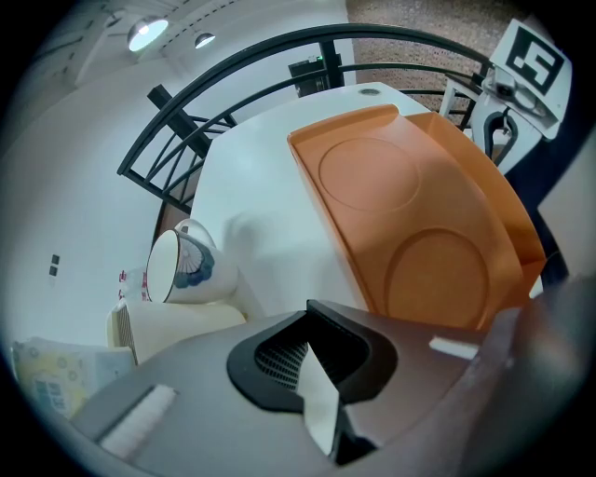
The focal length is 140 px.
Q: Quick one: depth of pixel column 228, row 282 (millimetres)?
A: 152
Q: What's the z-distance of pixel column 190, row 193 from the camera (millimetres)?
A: 976
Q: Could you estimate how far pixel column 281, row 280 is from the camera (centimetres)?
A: 16.4
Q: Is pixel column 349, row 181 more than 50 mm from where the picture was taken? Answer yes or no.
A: Yes
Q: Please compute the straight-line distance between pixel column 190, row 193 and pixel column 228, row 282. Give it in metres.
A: 1.248
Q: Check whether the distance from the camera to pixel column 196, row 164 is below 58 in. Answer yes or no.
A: Yes
